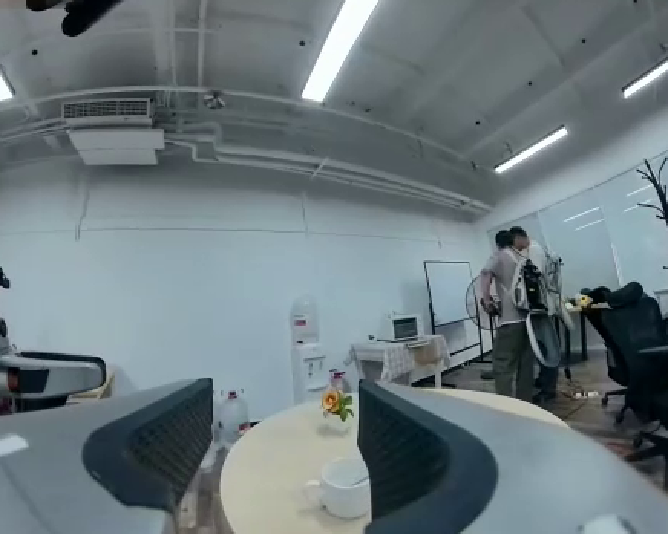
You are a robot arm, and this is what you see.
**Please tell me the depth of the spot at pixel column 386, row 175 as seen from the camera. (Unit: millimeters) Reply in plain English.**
The spot at pixel column 386, row 175 lies at roughly 2859 mm from the camera.

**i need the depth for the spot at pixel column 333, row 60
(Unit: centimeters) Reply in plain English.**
The camera is separated from the spot at pixel column 333, row 60 by 132.4 cm.

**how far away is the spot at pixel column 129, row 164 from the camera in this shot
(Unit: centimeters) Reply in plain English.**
Looking through the camera, the spot at pixel column 129, row 164 is about 176.5 cm away.

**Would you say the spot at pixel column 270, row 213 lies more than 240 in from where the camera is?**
no

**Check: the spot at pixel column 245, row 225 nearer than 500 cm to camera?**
yes

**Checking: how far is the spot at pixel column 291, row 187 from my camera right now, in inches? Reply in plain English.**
In this image, the depth of the spot at pixel column 291, row 187 is roughly 111.4 in.

